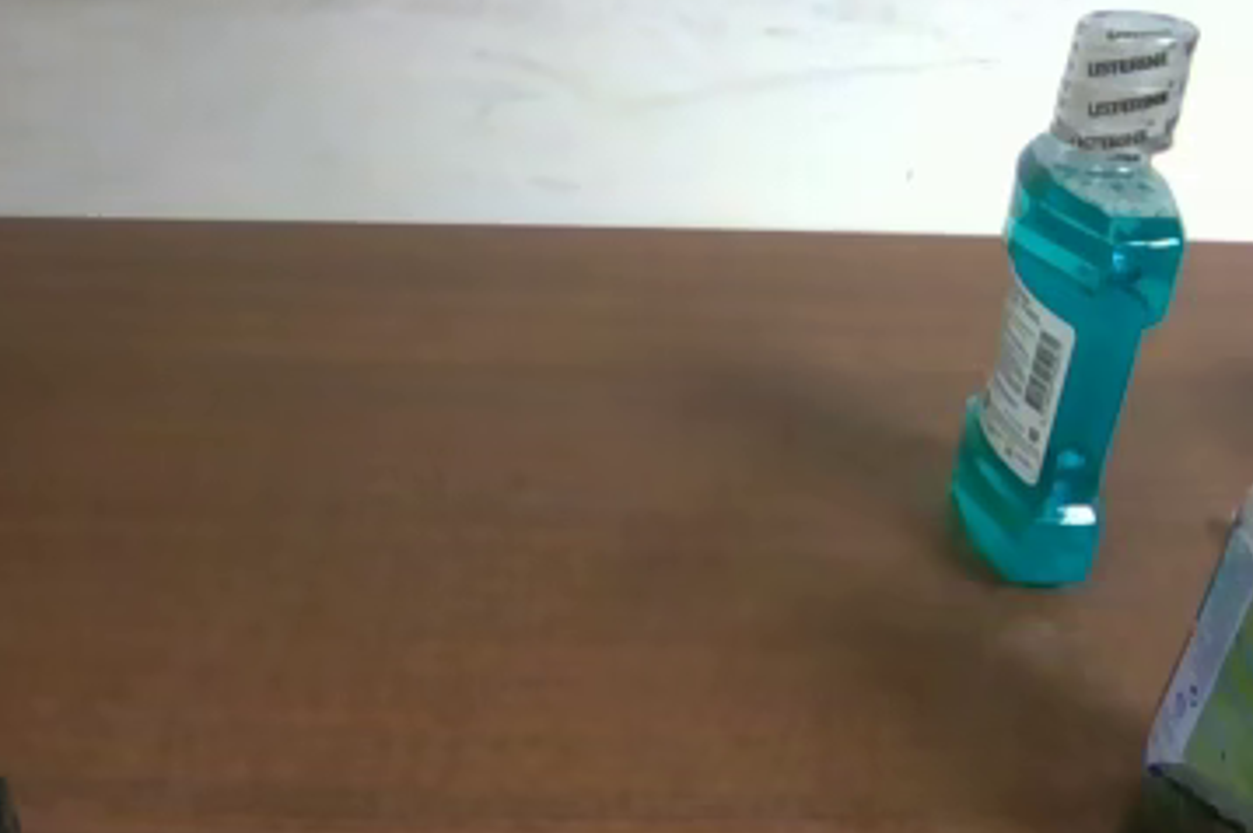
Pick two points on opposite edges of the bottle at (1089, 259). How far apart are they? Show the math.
Real span ~ 17.6 cm
Endpoints: (1022, 583), (1140, 14)
Span in the image = sqrt((1140 - 1022)**2 + (583 - 14)**2) = 581 px
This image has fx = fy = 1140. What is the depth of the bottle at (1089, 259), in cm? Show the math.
Depth = focal length * real span / span in the image = 1140 * 17.6 / 581 = 34.5 cm
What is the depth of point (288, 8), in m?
0.58
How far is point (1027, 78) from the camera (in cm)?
57.7
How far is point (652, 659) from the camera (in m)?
0.35
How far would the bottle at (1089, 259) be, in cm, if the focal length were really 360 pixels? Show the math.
Depth = focal length * real span / span in the image = 360 * 17.6 / 581 = 10.9 cm
